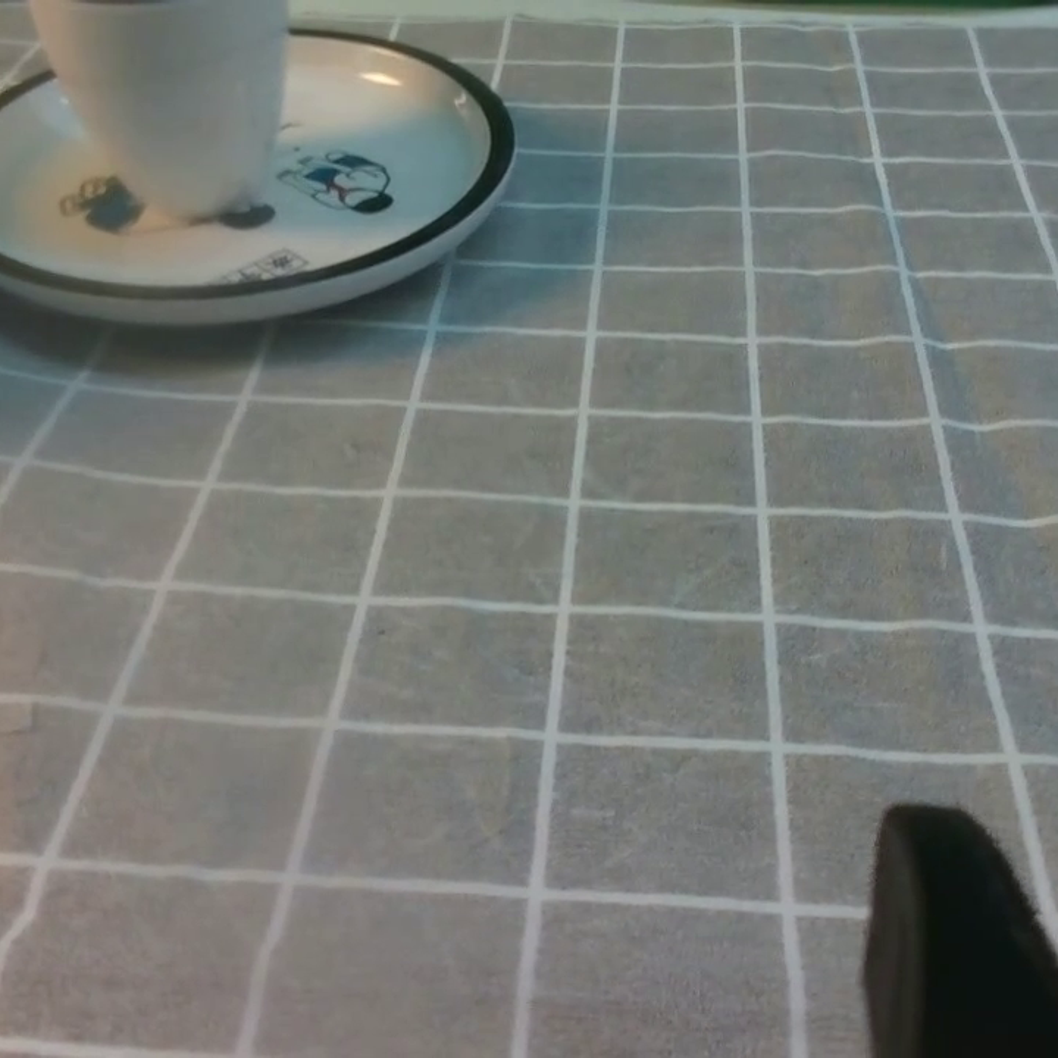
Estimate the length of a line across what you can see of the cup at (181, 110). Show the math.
True size ≈ 6.2 cm
Opposite edges: (72, 110), (281, 110)
Apparent size = 281 − 72 = 209 px
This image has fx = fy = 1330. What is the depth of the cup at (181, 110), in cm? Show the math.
Distance from the camera = focal length × true size ÷ apparent size = 1330 × 6.2 ÷ 209 = 39.5 cm
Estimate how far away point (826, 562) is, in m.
0.32
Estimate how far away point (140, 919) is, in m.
0.25
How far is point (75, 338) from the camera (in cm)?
39.4
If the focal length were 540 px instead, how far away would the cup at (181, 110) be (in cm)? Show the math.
Distance from the camera = focal length × true size ÷ apparent size = 540 × 6.2 ÷ 209 = 16.0 cm
